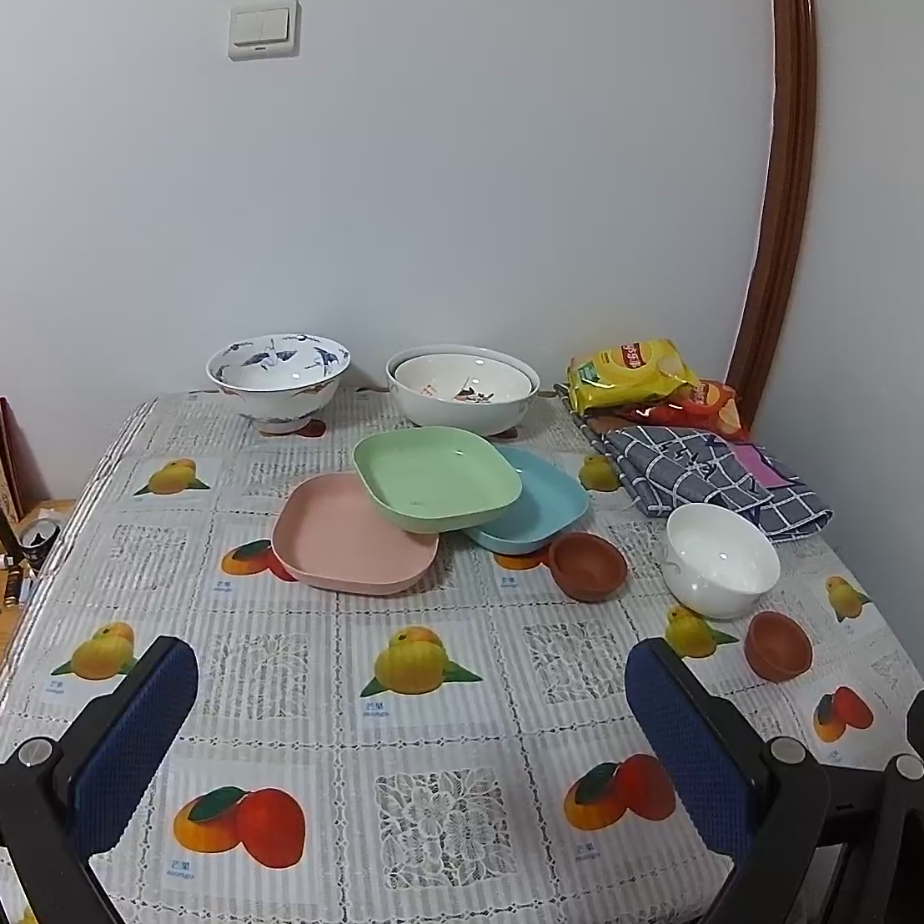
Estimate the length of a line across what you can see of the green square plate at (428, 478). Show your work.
True size ≈ 13.6 cm
Endpoints: (367, 490), (510, 464)
Apparent size = sqrt((510 - 367)^2 + (490 - 464)^2) = 145 px
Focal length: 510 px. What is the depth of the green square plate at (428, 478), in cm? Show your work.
Depth = focal length * true size / apparent size = 510 * 13.6 / 145 = 47.8 cm
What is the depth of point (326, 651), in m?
0.367
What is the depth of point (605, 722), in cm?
32.3
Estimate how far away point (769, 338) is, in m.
0.693
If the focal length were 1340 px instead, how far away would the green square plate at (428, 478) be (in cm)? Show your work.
Depth = focal length * true size / apparent size = 1340 * 13.6 / 145 = 125.7 cm
